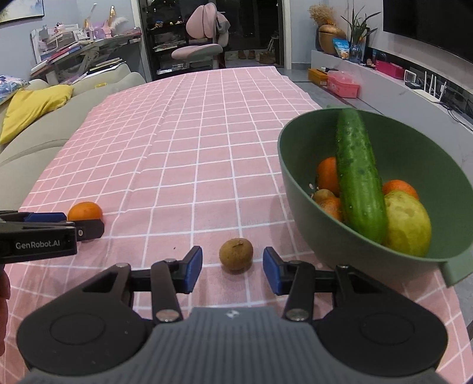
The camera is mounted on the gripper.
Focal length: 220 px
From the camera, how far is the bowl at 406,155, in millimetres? 198 mm
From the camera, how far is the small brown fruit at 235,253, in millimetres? 166 mm
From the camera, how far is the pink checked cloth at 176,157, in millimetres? 311 mm
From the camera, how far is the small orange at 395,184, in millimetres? 179 mm
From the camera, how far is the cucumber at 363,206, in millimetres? 130 mm
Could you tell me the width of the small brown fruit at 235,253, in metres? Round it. 0.03 m
